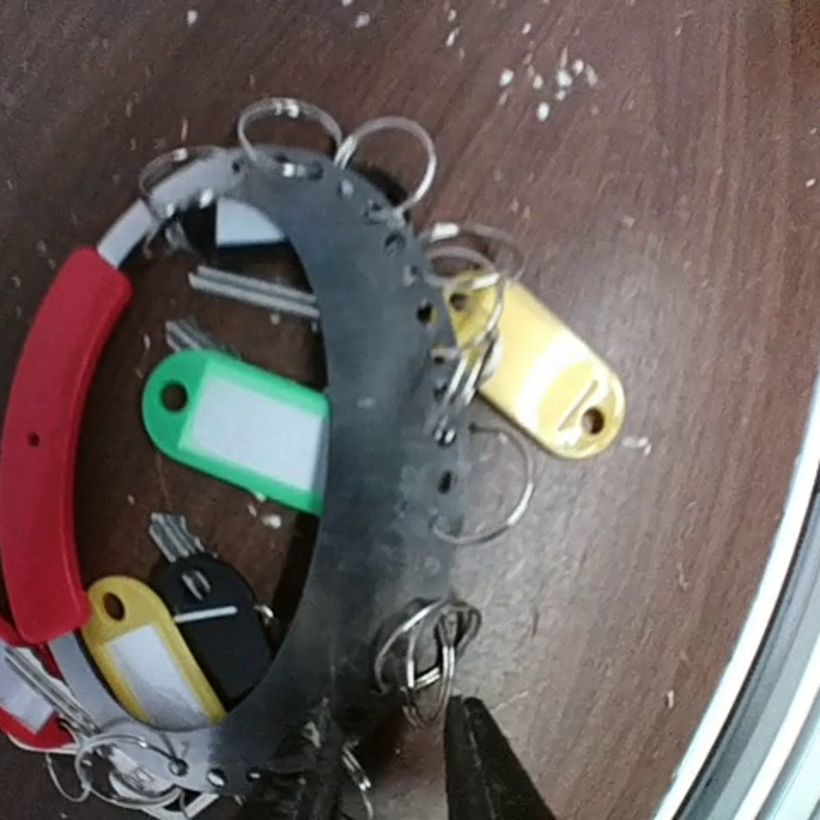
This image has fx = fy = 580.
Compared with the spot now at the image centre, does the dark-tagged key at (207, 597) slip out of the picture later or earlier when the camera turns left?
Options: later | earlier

later

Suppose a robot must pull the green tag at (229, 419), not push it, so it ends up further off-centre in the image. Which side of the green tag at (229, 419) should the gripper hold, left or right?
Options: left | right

left

